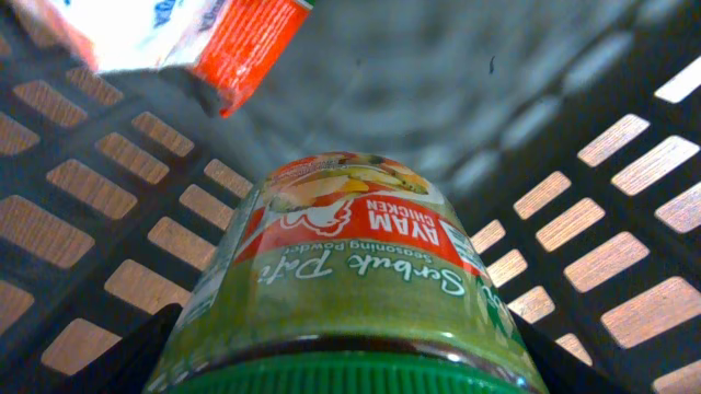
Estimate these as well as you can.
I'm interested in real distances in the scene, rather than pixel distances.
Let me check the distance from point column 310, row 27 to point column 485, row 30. As the crow flies, point column 310, row 27 to point column 485, row 30 is 0.08 m.
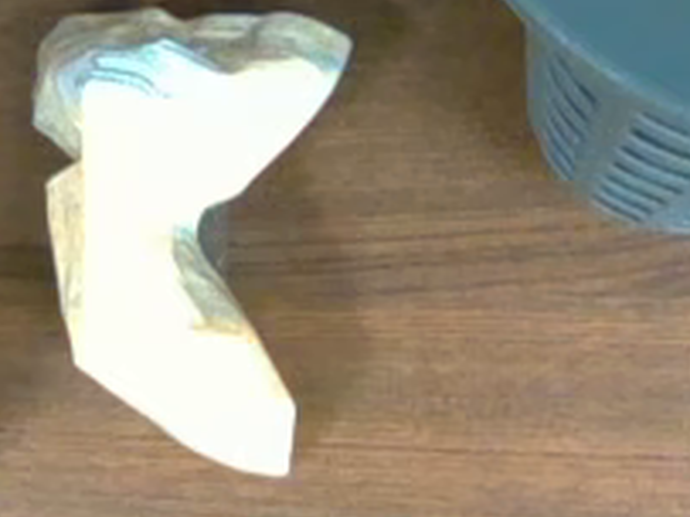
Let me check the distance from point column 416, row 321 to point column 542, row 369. As the crow flies, point column 416, row 321 to point column 542, row 369 is 0.05 m.
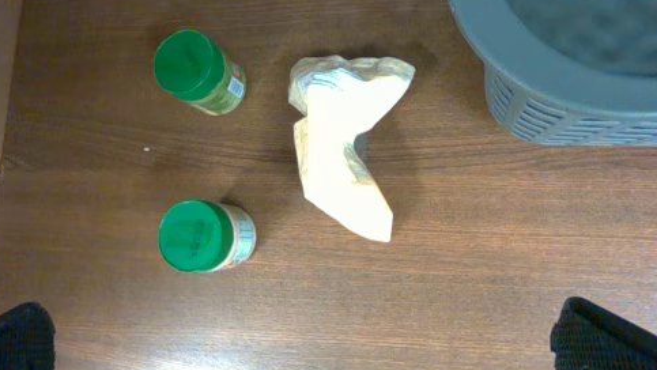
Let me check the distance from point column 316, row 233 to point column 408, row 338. As the crow flies, point column 316, row 233 to point column 408, row 338 is 0.14 m.
